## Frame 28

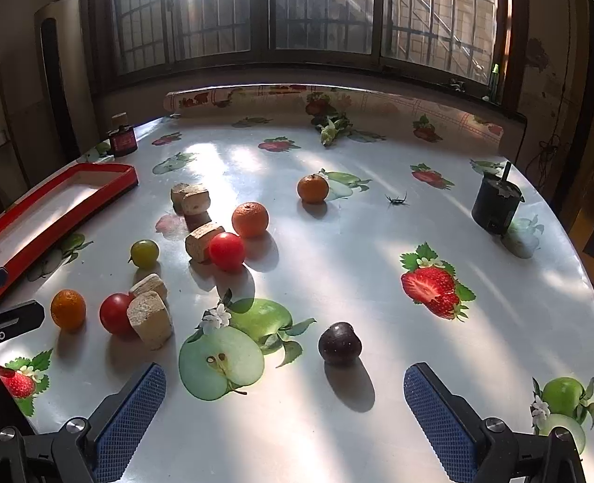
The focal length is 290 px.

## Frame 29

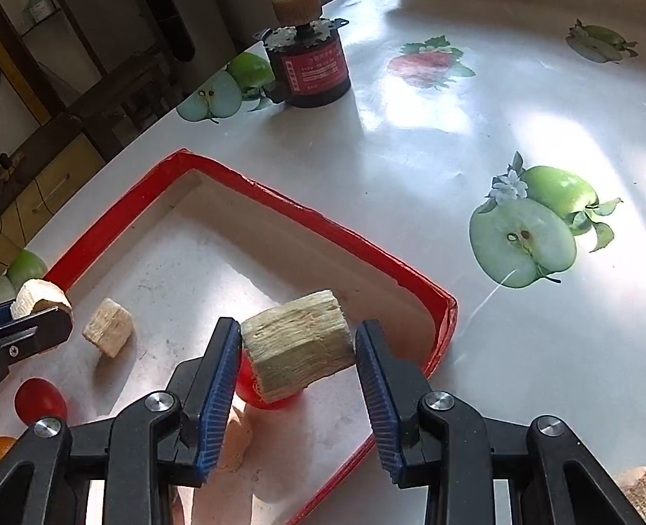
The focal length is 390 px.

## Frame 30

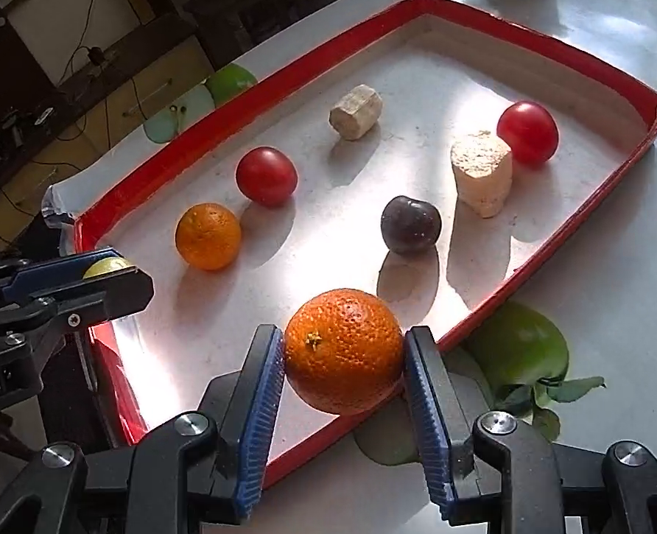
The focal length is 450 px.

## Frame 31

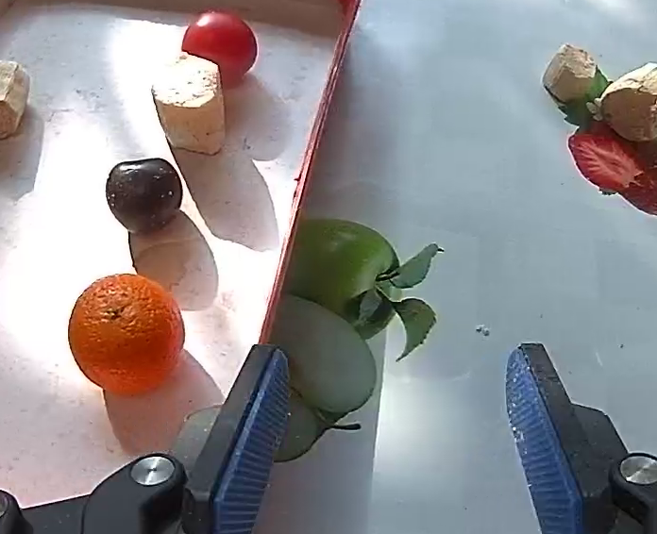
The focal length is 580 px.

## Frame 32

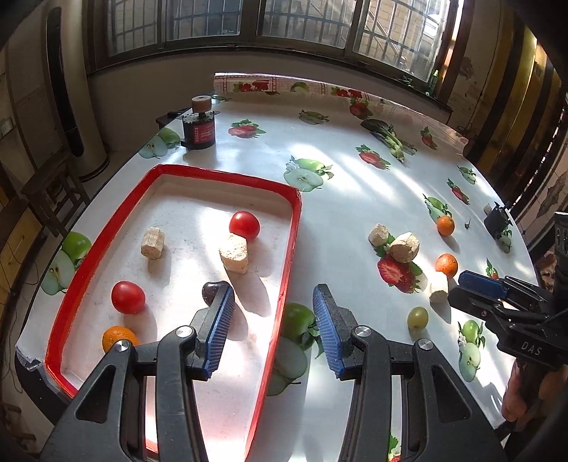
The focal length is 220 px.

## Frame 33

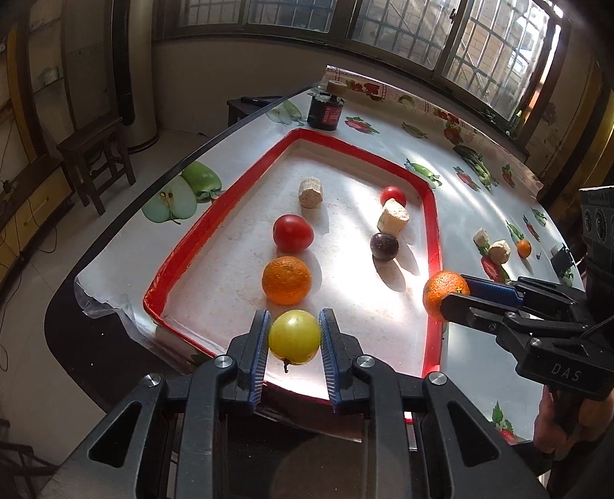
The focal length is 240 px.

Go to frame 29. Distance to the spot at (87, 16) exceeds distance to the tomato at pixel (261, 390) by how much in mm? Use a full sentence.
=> Taking the tomato at pixel (261, 390) as the reference, the spot at (87, 16) is farther away by 1178 mm.
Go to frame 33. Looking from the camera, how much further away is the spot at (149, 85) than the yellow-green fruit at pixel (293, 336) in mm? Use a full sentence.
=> The depth of the spot at (149, 85) exceeds that of the yellow-green fruit at pixel (293, 336) by 1087 mm.
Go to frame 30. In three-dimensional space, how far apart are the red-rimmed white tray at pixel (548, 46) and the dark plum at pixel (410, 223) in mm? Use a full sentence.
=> The vector from the red-rimmed white tray at pixel (548, 46) to the dark plum at pixel (410, 223) has a length of 155 mm.
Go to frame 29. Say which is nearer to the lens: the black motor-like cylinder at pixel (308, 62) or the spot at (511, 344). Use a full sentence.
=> Of the black motor-like cylinder at pixel (308, 62) and the spot at (511, 344), the camera is closer to the spot at (511, 344).
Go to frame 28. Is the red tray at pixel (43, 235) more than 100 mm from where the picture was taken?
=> yep
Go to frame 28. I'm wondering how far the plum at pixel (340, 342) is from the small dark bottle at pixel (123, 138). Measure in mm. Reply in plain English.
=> Straight-line distance, the small dark bottle at pixel (123, 138) to the plum at pixel (340, 342): 588 mm.
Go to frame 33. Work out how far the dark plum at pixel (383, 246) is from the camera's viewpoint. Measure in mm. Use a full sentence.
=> The picture puts the dark plum at pixel (383, 246) at a depth of 213 mm.
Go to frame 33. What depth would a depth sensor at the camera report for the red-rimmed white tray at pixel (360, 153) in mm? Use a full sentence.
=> The red-rimmed white tray at pixel (360, 153) is at a depth of 311 mm.
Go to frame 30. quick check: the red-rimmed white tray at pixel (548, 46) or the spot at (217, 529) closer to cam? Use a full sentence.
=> Between the red-rimmed white tray at pixel (548, 46) and the spot at (217, 529), the one more in the foreground is the spot at (217, 529).
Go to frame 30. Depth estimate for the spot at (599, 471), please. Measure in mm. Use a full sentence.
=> From the look of it, the spot at (599, 471) is 69 mm from the camera.
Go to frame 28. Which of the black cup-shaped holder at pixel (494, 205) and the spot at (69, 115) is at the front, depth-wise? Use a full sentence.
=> Of the black cup-shaped holder at pixel (494, 205) and the spot at (69, 115), nearest the camera position is the black cup-shaped holder at pixel (494, 205).
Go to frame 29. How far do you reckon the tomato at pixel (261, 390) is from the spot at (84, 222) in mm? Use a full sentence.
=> The direct distance between the tomato at pixel (261, 390) and the spot at (84, 222) works out to 220 mm.
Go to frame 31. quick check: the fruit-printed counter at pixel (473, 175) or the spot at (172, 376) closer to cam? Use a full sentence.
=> Measured from the camera, the closer of the fruit-printed counter at pixel (473, 175) and the spot at (172, 376) is the spot at (172, 376).
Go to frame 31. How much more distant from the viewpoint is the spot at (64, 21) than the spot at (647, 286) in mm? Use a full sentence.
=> Behind the spot at (647, 286), at a greater camera distance, sits the spot at (64, 21), by 53 mm.
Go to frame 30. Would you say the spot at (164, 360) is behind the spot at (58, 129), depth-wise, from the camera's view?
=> nope
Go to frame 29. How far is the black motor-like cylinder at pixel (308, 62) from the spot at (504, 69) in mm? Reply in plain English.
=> Straight-line distance, the black motor-like cylinder at pixel (308, 62) to the spot at (504, 69): 163 mm.
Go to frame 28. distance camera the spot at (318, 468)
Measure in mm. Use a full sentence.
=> The spot at (318, 468) has a depth from the camera of 121 mm.
